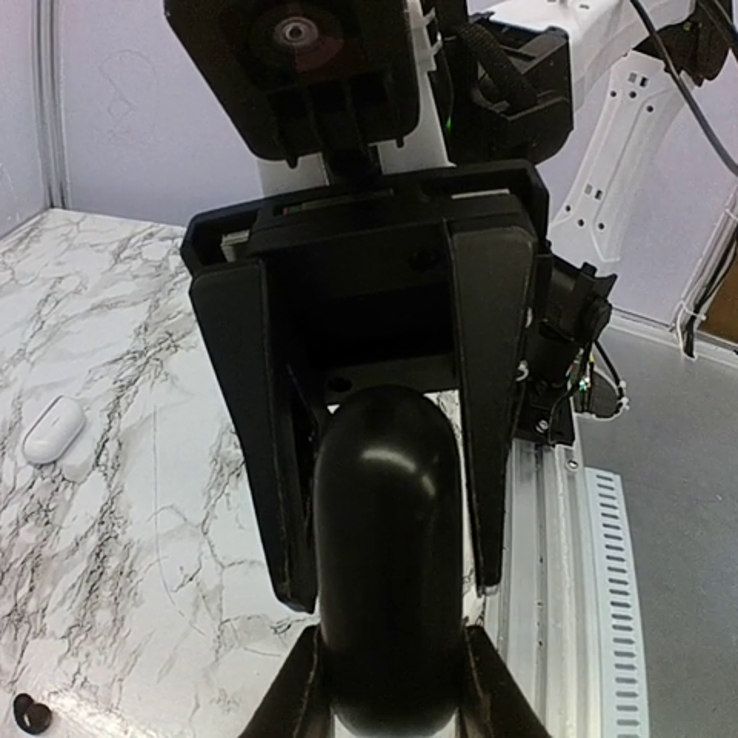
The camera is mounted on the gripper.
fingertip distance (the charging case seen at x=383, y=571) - 0.030 m.
